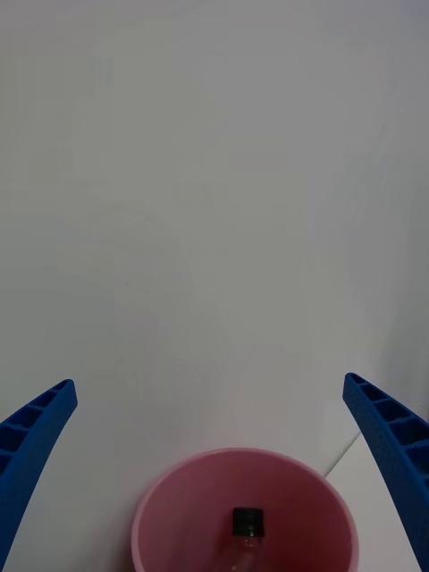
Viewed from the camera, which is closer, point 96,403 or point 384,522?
point 96,403

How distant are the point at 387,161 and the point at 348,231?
0.527ft

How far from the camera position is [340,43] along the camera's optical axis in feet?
1.401

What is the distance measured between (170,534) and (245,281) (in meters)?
0.249

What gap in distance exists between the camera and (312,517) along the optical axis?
0.305m

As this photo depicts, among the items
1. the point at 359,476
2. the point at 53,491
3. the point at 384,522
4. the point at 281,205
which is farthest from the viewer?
the point at 359,476

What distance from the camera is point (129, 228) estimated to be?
0.889ft

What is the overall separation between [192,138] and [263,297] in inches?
7.41

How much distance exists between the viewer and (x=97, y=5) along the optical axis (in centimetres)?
23.6

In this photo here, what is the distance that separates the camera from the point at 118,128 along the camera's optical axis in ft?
0.845

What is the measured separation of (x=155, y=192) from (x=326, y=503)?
0.971ft

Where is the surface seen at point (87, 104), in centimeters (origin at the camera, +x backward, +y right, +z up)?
(-23.9, -8.7, 12.6)

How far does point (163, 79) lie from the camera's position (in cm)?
28.1

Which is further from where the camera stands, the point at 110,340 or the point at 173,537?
the point at 173,537

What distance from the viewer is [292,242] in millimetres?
437

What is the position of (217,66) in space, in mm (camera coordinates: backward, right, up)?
(-315, 4, 200)

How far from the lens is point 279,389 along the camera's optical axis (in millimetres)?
449

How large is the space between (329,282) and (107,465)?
0.384 m

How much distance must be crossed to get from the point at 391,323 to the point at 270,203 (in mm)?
497

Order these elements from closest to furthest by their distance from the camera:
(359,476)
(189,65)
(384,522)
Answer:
1. (189,65)
2. (384,522)
3. (359,476)

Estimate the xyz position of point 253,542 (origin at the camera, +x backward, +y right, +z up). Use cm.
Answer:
(-31.6, 3.6, -23.1)

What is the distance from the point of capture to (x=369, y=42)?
473 mm
